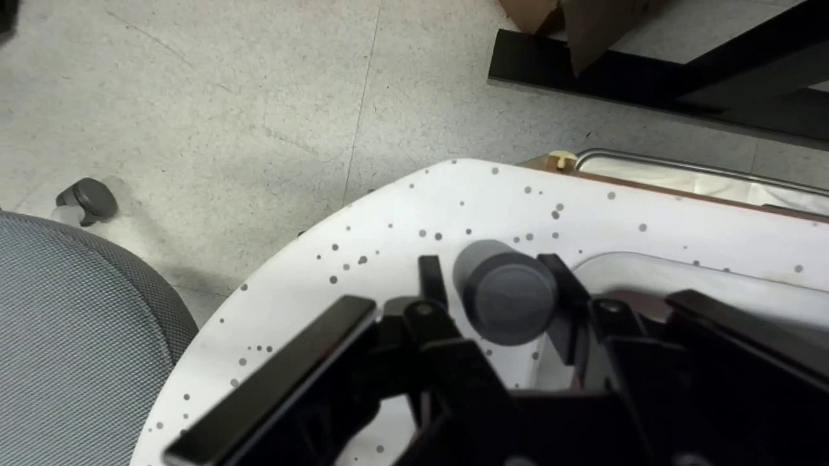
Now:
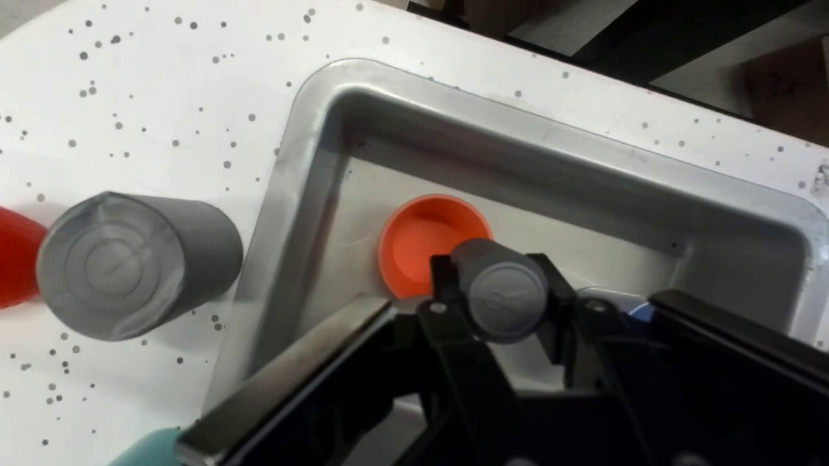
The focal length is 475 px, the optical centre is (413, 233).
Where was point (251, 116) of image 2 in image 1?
hidden
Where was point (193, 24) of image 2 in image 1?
[436, 238]
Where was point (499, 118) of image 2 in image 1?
[775, 301]
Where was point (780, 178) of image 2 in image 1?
out of view
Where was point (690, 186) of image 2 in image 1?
out of view
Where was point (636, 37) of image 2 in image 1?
[780, 59]
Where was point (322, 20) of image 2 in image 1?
[570, 218]
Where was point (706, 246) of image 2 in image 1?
out of view
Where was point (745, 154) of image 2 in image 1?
out of view
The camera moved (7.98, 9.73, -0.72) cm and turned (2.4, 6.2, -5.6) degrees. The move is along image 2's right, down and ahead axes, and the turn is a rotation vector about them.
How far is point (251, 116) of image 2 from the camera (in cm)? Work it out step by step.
Match in image 1: hidden, so can't triangulate
Estimated depth ≈ 20.2 cm
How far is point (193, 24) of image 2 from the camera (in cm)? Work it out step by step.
Match in image 1: (436, 238)
Lens distortion: small
With the camera's turn undone = (436, 238) rotated by (-2.4, -6.2, 5.6) degrees = (383, 258)
Parallax in y = 258 − 24 = 234 px
Pixels from centre = 258 − 233 = 25 px
Depth = (focal length × move down − pixels from centre × move ahead) ÷ parallax = (475 × 9.73 − 25 × (-0.72)) ÷ 234 = (4621.75 − (-18)) ÷ 234 = 4639.75 ÷ 234 = 19.8 cm
